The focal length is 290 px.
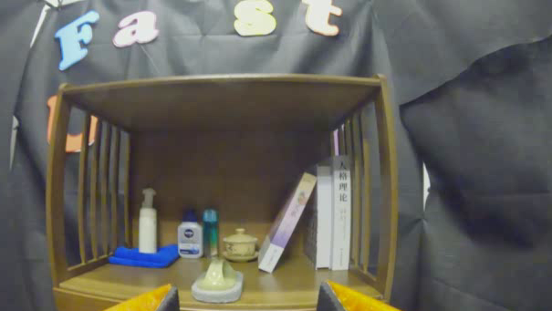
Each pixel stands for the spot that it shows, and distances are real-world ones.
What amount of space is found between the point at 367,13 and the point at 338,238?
4.375 feet

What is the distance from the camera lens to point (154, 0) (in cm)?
118.7

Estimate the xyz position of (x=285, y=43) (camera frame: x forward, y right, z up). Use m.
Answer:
(1.209, 0.049, 0.568)

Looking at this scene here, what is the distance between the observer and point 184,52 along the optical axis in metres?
1.152

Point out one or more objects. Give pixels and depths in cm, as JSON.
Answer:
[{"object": "leaning book", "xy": [288, 222], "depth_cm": 56.9}, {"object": "little lidded cup", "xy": [240, 244], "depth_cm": 64.7}, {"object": "counter", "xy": [286, 291], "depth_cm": 43.7}, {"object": "dark blue cap", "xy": [190, 217], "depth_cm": 65.9}, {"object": "upright books", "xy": [339, 213], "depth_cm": 55.8}, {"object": "bright blue folded cloth", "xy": [143, 256], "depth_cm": 54.5}]

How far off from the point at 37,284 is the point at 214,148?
1.117 m

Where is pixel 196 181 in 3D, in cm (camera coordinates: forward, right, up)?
(72.5, -20.1, -7.6)

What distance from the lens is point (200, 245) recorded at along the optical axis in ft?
2.112

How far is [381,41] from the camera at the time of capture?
125.1cm

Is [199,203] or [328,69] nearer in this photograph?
[199,203]

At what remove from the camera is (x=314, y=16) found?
4.108 feet

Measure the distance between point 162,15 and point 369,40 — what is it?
99.0 centimetres

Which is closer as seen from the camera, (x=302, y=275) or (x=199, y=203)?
(x=302, y=275)

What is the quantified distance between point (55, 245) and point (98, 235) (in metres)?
0.189

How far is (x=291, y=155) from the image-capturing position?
0.752 m

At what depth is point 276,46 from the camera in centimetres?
120.2

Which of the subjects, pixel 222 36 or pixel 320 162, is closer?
pixel 320 162

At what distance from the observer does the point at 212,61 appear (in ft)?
3.801
